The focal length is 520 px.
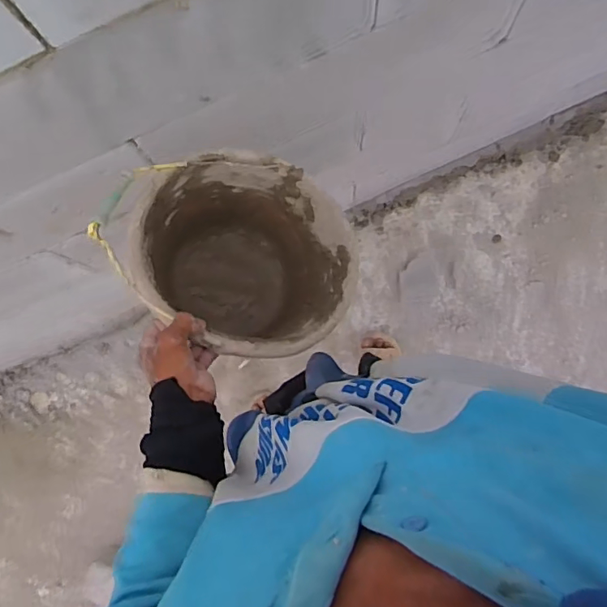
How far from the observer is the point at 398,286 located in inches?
56.73

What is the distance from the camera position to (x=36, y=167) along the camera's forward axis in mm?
645

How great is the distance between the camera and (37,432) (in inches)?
57.68

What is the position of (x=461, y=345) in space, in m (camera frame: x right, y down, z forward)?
(0.436, 0.116, 1.430)

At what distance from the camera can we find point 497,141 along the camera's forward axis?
4.627 feet

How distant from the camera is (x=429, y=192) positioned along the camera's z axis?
147.4cm

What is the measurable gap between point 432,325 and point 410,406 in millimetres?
1056

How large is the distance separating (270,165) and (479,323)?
3.138 ft

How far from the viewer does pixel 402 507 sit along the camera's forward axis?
0.819 ft

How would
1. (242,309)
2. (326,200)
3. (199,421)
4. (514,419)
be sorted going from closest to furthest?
(514,419)
(199,421)
(326,200)
(242,309)

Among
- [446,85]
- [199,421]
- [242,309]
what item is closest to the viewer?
[199,421]

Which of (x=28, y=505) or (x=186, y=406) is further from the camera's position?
(x=28, y=505)

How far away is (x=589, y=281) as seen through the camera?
1434 millimetres

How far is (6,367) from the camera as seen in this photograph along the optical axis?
57.21 inches

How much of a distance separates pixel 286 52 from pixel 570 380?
1.176 m

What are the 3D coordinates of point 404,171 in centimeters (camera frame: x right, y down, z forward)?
(25.5, -33.3, 130.7)

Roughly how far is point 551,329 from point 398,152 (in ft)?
2.244

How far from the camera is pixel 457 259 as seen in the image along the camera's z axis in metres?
1.463

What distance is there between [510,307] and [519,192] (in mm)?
321

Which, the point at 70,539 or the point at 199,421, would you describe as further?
the point at 70,539

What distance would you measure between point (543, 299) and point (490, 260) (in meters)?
0.181

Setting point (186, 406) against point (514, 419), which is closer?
point (514, 419)

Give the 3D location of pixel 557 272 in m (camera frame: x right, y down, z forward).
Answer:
(0.708, -0.087, 1.440)
